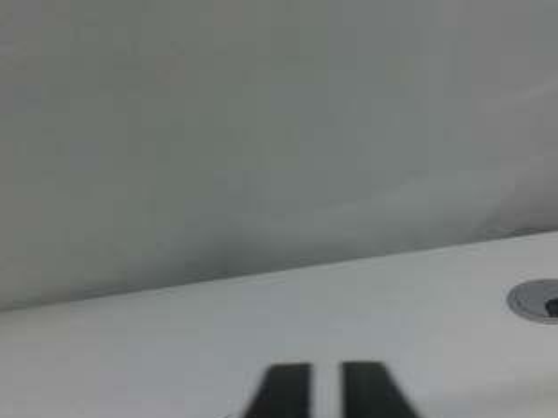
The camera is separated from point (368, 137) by 23.7 inches.
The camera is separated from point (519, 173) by 25.0 inches.
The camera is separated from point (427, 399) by 17.2 inches.
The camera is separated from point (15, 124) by 21.7 inches.
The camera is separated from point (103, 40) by 21.3 inches.
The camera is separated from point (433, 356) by 18.7 inches.
